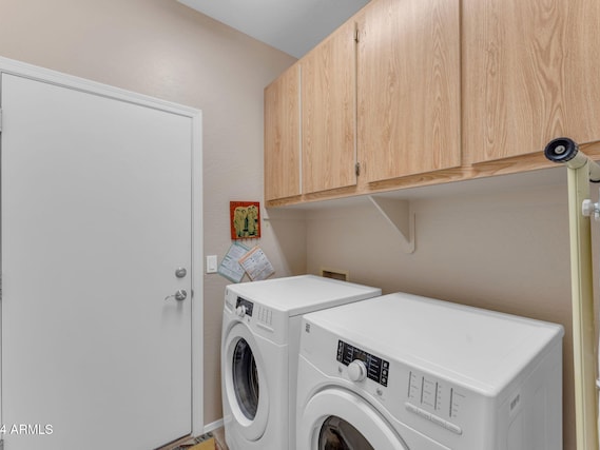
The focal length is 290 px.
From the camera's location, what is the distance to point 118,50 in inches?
64.1

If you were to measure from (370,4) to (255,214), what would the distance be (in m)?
1.41

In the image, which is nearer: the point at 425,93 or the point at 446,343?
the point at 446,343

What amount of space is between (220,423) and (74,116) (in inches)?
79.4

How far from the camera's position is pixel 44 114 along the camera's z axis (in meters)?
1.43

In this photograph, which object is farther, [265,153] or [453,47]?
[265,153]

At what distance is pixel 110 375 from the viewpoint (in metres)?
1.58

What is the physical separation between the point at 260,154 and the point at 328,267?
0.99 meters

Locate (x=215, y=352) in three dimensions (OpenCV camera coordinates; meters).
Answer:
(-0.56, 0.86, 1.96)

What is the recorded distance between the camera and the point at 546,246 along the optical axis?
1098mm

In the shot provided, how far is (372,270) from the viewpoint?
5.96 ft

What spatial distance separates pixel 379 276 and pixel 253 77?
167 centimetres

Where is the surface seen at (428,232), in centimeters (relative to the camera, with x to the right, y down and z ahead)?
(70, 4, 151)

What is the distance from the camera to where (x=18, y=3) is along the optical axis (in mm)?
1386

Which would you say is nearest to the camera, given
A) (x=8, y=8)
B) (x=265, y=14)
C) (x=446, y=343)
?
(x=446, y=343)

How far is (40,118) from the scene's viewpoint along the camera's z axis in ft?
4.67

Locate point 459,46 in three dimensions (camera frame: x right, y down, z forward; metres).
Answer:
(0.57, -0.63, 0.99)

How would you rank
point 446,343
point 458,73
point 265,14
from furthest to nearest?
1. point 265,14
2. point 458,73
3. point 446,343

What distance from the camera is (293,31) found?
1.99 meters

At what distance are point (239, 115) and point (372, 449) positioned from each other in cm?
200

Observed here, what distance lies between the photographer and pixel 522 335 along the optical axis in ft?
2.87

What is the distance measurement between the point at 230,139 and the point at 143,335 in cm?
134

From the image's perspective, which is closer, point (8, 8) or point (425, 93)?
point (425, 93)
